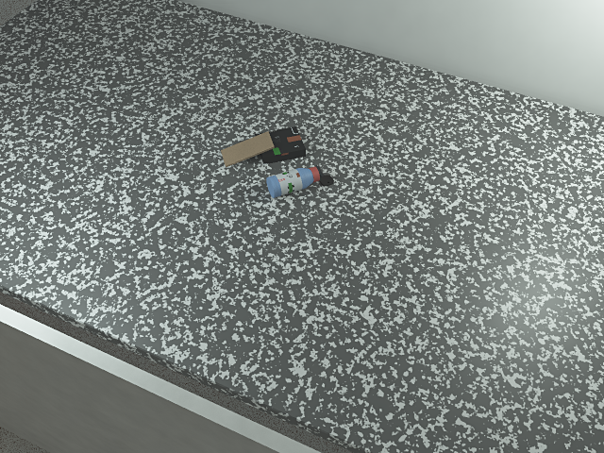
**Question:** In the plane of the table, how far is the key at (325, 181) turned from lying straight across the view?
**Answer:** 64°

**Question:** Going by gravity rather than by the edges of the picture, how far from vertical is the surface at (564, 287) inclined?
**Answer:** 90°

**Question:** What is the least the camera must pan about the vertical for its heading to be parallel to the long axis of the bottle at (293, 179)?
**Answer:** 65°

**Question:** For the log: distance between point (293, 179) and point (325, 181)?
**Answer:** 7.9 centimeters

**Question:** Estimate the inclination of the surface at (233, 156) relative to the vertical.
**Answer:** 75°

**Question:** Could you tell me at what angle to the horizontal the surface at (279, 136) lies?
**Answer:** 0°

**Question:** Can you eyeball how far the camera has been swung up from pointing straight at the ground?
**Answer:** 39°

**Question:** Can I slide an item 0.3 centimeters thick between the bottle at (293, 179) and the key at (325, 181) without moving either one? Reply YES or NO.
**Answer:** YES

